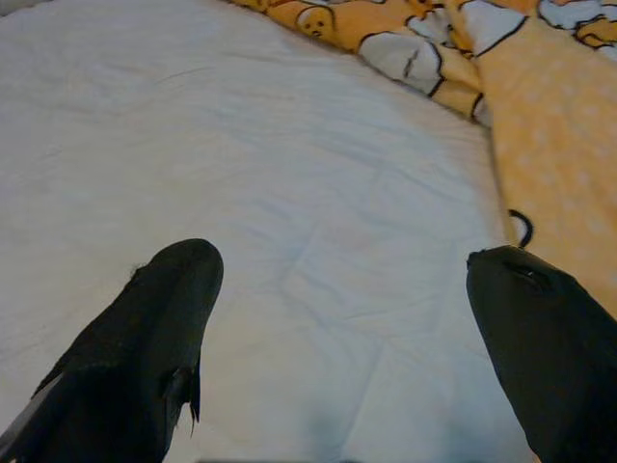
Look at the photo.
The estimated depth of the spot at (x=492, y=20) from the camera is 47.0cm.
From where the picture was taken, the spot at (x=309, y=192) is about 40.6cm away.
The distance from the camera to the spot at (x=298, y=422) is 26.8cm.
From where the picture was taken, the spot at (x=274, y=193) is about 41.0cm away.
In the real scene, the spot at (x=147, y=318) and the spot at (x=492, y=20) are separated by 54.9cm, point to point.
